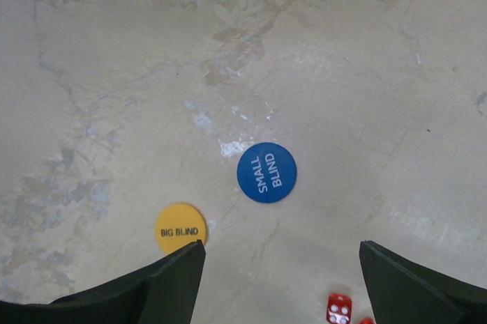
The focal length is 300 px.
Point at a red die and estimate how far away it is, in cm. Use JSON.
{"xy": [339, 301], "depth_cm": 22.0}
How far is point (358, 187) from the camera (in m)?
0.233
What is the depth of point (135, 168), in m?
0.270
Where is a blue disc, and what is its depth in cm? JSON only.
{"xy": [267, 170], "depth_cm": 24.4}
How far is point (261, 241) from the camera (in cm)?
24.6
